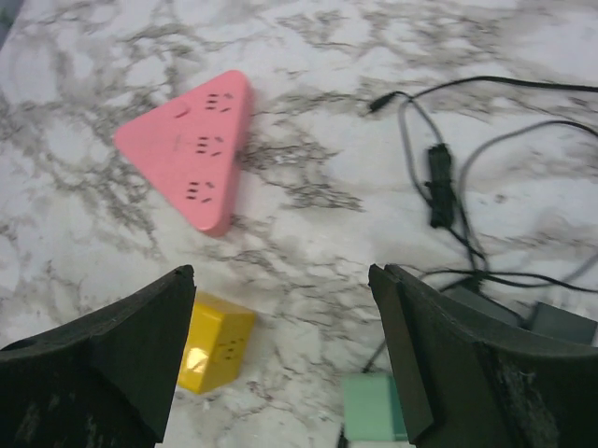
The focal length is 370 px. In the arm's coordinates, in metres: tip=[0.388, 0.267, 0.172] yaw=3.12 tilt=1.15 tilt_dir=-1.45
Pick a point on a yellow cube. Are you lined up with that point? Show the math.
Yellow cube: pixel (220, 326)
Going straight down, the gripper lands at: (352, 298)
Offset right in the picture: about -0.084 m
Offset up in the picture: about -0.020 m
Picture right, in the arm's axes = (cos(yaw), sin(yaw)) = (cos(3.12), sin(3.12)) = (-1.000, 0.022)
Picture up, in the arm's axes = (-sin(yaw), cos(yaw)) = (-0.022, -1.000)
Move = offset right * picture right + offset up * picture up = -0.084 * (-1.000, 0.022) + (-0.020) * (-0.022, -1.000) = (0.084, 0.018) m
New position = tip + move = (0.388, 0.267) + (0.084, 0.018) = (0.472, 0.285) m
Distance to move = sqrt(0.084^2 + 0.018^2) = 0.086 m
Lined up (within 0.02 m)? 0.086 >= 0.02, so no
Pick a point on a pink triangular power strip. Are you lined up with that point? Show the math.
Pink triangular power strip: pixel (183, 145)
Going straight down, the gripper lands at: (352, 298)
Offset right in the picture: about -0.137 m
Offset up in the picture: about 0.135 m
Picture right, in the arm's axes = (cos(yaw), sin(yaw)) = (cos(3.12), sin(3.12)) = (-1.000, 0.022)
Picture up, in the arm's axes = (-sin(yaw), cos(yaw)) = (-0.022, -1.000)
Move = offset right * picture right + offset up * picture up = -0.137 * (-1.000, 0.022) + 0.135 * (-0.022, -1.000) = (0.134, -0.138) m
New position = tip + move = (0.388, 0.267) + (0.134, -0.138) = (0.522, 0.129) m
Distance to move = sqrt(0.134^2 + (-0.138)^2) = 0.192 m
Lined up (within 0.02 m)? 0.192 >= 0.02, so no
